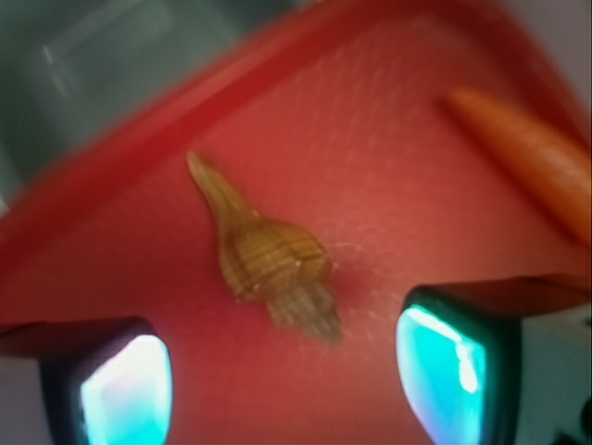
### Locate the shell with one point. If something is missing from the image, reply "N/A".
(269, 260)

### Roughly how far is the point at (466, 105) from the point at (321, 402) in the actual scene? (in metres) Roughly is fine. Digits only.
0.13

